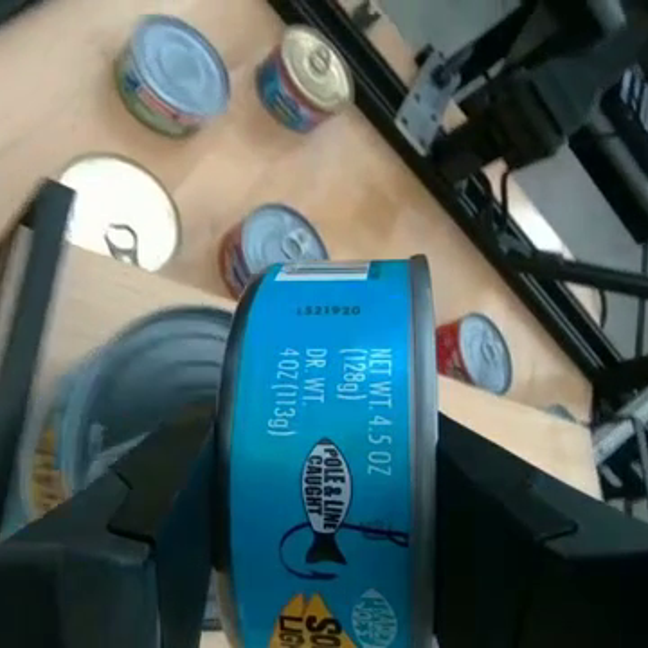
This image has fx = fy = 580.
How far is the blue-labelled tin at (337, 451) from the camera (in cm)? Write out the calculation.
True span ~ 3.1 cm
Edge pixels: (218, 451), (436, 451)
Span in pixels = 436 - 218 = 218 px
Depth = focal length * true span / span in pixels = 580 * 3.1 / 218 = 8.2 cm
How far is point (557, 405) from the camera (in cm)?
69.1
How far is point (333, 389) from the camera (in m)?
0.087
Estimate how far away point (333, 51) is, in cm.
56.8
